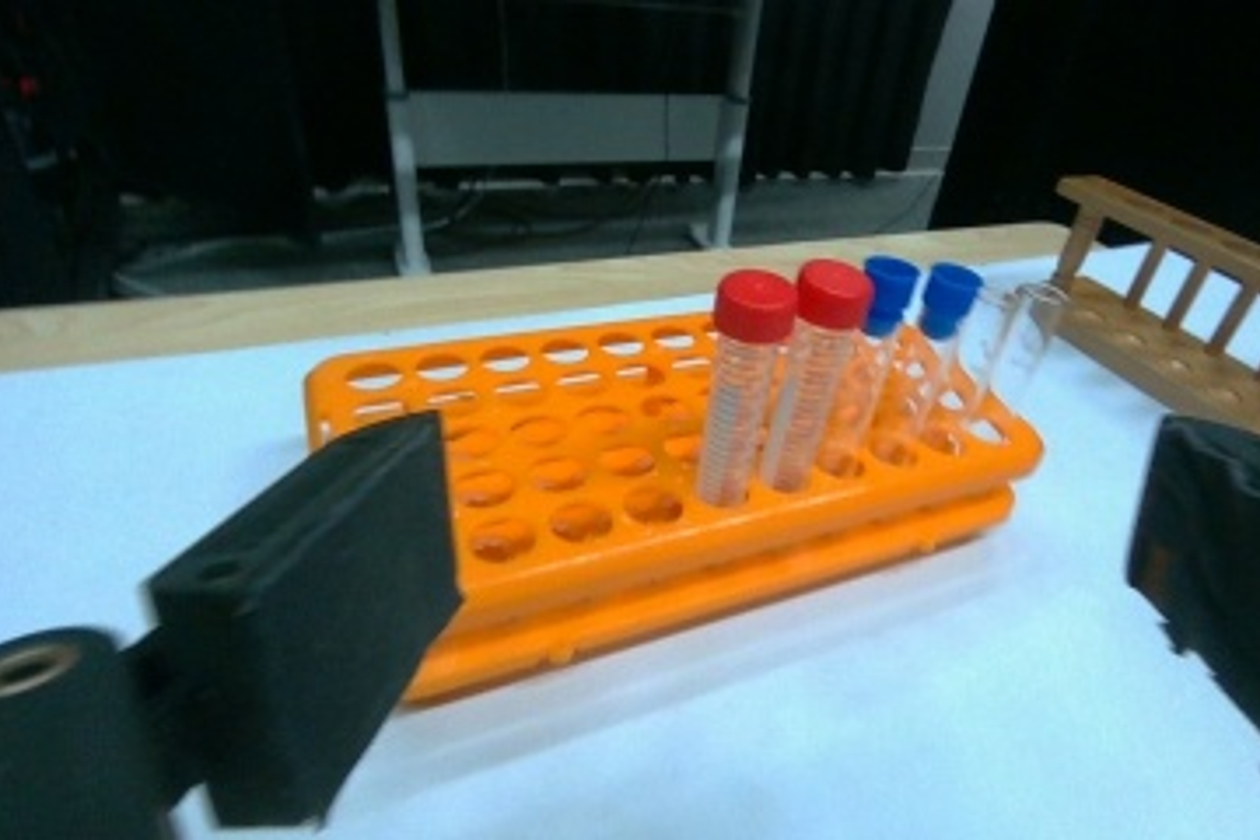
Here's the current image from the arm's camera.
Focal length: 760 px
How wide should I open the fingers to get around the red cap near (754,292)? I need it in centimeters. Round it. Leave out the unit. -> 2
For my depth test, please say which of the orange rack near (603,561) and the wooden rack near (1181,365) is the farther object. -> wooden rack
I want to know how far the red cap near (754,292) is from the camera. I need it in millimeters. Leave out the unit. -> 197
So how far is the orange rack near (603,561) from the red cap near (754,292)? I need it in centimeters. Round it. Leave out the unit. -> 8
